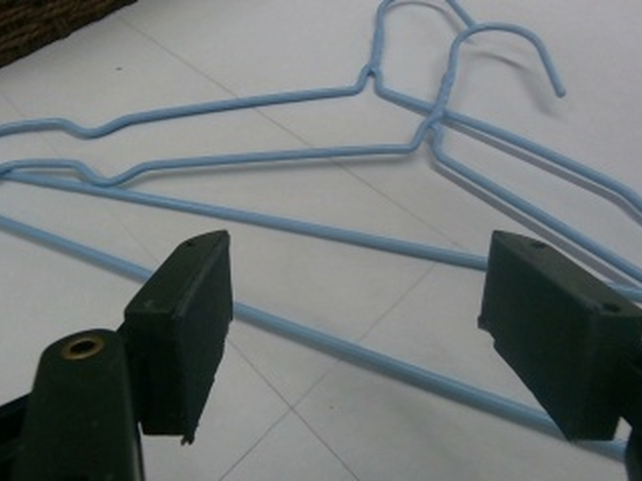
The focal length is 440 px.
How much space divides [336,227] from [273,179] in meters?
0.041

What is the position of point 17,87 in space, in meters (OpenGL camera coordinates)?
(-0.184, 0.093, -0.260)

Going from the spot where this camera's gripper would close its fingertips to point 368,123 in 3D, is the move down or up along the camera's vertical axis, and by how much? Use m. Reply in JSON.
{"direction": "up", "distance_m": 0.067}

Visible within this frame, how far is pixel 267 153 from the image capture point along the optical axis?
0.214 m

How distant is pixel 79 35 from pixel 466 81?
252 mm

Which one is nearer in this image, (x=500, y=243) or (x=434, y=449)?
(x=500, y=243)

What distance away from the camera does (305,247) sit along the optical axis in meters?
0.185

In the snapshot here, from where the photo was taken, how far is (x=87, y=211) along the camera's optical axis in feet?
0.667

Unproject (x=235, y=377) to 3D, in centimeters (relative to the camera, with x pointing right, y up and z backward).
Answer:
(-3.0, -4.9, -15.6)

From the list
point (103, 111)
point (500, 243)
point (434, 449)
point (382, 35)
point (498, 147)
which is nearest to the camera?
point (500, 243)

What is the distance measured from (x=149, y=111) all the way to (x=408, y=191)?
0.147 metres

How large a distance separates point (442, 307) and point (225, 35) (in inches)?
8.70

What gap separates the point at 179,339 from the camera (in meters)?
0.068

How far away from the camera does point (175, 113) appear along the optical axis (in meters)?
0.236

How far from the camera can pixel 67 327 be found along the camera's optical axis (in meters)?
0.170

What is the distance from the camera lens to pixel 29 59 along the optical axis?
27.6 centimetres

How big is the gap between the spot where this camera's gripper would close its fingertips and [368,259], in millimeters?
69

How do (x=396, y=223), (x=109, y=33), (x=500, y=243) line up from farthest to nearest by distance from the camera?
1. (x=109, y=33)
2. (x=396, y=223)
3. (x=500, y=243)

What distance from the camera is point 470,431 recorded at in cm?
14.1

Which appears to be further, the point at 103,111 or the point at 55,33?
the point at 55,33

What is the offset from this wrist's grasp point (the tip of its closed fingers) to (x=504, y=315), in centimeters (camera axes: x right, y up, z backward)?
(3.2, -1.0, 1.8)

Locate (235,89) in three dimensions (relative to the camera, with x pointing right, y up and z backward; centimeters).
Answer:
(-4.8, 8.6, -24.7)

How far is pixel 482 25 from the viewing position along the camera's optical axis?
26.1 cm

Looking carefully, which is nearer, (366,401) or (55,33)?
(366,401)

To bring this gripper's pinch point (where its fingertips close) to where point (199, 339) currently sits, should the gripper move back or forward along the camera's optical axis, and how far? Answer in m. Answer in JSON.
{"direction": "back", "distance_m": 0.037}

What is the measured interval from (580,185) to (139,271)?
0.643 feet
